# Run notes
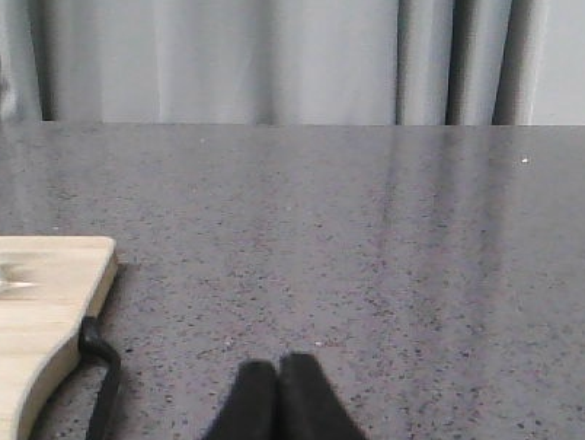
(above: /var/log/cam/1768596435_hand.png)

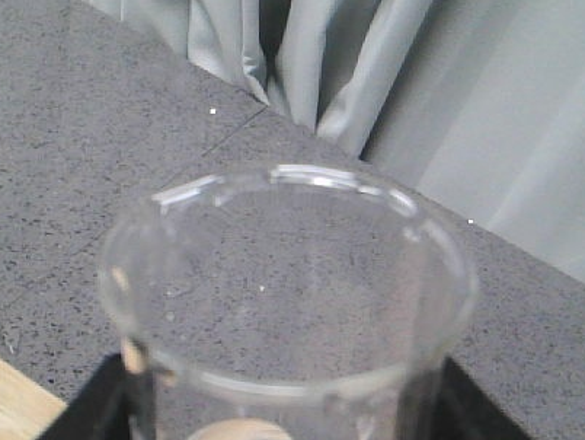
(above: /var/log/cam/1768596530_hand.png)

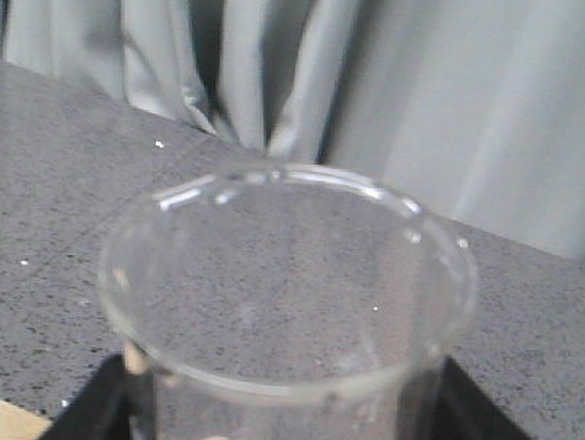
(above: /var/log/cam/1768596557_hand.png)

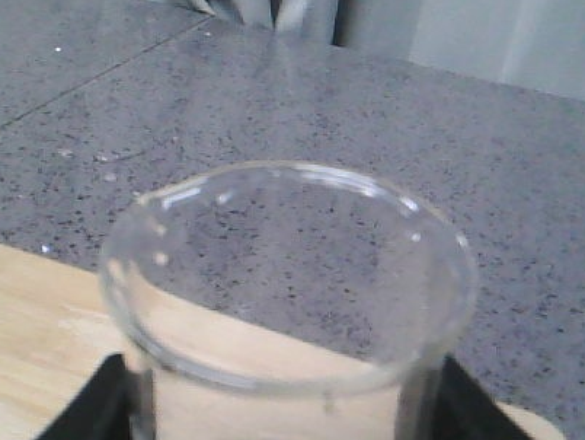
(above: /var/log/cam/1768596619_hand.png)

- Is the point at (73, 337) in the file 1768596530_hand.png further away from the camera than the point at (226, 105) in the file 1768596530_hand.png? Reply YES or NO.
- NO.
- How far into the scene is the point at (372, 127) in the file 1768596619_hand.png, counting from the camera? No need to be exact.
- Around 358 millimeters.
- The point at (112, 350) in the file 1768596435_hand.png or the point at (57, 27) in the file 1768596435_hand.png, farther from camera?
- The point at (57, 27) in the file 1768596435_hand.png is the more distant one.
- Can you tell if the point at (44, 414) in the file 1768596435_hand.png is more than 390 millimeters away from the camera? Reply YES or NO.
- NO.
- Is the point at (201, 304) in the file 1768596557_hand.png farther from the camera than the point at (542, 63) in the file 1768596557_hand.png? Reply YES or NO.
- NO.
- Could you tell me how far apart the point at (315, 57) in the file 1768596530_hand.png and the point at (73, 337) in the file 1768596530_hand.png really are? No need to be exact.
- Best guess: 282 millimeters.
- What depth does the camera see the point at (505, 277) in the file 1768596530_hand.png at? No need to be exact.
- The point at (505, 277) in the file 1768596530_hand.png sits about 506 millimeters away.
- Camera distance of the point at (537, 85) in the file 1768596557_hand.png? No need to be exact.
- It's roughly 478 millimeters from the lens.
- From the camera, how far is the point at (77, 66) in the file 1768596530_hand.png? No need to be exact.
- 527 millimeters or so.
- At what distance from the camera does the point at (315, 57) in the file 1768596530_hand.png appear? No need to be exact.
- 527 millimeters from the camera.
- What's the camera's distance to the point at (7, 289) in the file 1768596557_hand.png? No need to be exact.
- Maybe 352 millimeters.
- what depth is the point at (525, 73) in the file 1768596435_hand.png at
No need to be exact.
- The depth is 700 millimeters.
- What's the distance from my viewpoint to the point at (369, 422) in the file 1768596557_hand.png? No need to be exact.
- Approximately 93 millimeters.
